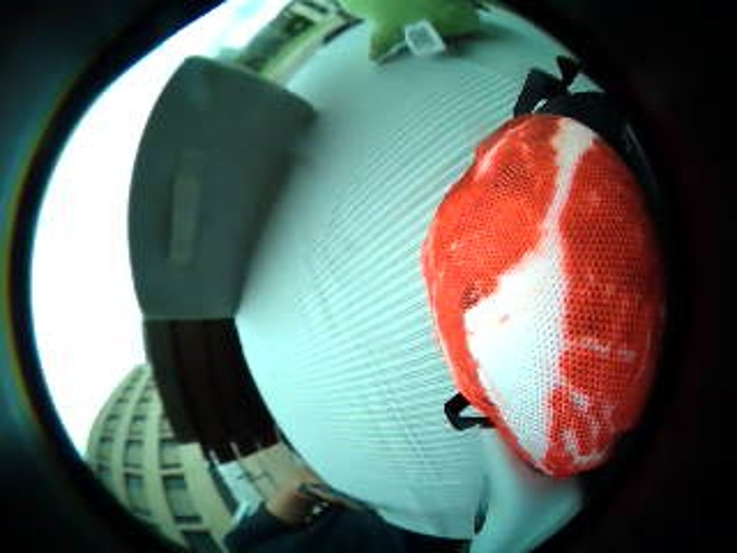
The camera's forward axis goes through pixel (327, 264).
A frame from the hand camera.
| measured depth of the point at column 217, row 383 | 72 cm. |
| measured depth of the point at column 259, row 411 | 77 cm. |
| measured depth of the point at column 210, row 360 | 75 cm. |
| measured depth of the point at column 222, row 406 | 68 cm. |
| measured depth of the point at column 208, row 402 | 65 cm. |
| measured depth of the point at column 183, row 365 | 66 cm. |
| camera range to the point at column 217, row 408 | 66 cm. |
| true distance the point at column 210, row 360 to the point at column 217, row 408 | 27 cm. |
